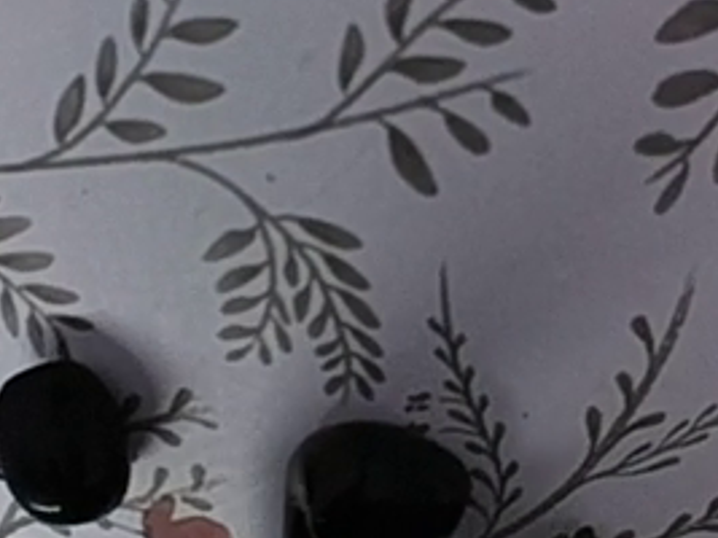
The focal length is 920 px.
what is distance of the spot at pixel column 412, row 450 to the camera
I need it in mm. 94
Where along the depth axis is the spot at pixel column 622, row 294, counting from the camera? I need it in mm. 85
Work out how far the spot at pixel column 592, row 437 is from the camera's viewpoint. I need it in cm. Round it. 9
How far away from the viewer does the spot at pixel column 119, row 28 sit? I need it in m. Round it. 0.08
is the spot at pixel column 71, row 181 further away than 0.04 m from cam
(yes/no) Yes
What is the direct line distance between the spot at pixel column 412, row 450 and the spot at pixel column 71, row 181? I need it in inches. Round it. 2
